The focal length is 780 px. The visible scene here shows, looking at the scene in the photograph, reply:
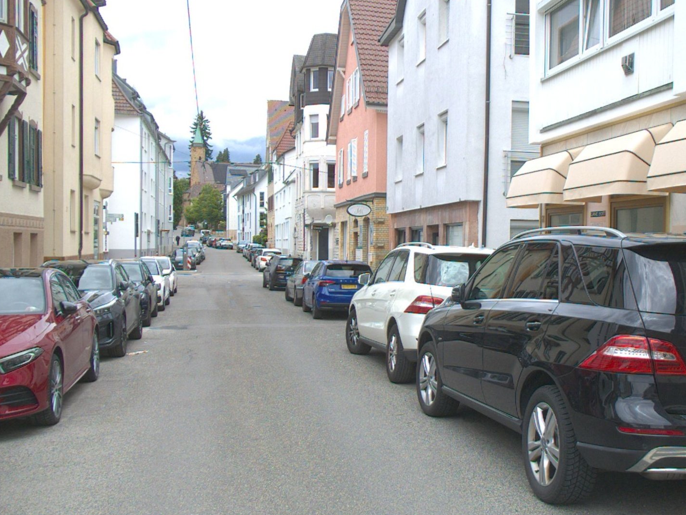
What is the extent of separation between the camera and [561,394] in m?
4.94

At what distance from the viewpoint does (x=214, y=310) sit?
2247 centimetres

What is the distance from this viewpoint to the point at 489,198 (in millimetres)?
19286

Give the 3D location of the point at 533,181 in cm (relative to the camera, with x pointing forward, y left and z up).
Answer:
(1327, -330, 125)

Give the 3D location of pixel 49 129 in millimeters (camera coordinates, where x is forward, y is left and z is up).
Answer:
(27630, 10088, 4214)

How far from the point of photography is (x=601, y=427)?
437cm

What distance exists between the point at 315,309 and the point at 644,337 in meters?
15.6

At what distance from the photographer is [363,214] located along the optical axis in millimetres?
31628

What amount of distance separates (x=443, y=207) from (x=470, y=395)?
14186 mm

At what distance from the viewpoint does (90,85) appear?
3116 centimetres

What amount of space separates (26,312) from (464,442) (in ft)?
17.6

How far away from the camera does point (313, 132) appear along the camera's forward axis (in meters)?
55.4

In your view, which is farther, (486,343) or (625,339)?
(486,343)

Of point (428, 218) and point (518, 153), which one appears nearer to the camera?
point (518, 153)

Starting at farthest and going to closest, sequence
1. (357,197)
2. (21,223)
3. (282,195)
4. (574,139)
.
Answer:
(282,195), (357,197), (21,223), (574,139)

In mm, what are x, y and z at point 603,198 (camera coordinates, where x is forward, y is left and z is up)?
(12105, -4123, 891)

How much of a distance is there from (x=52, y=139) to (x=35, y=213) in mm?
4880

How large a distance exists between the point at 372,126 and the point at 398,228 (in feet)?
20.2

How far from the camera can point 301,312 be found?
72.7ft

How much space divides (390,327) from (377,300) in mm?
964

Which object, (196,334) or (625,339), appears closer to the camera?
(625,339)

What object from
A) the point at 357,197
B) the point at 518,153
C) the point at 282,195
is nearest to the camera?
the point at 518,153

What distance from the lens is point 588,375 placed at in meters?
4.57
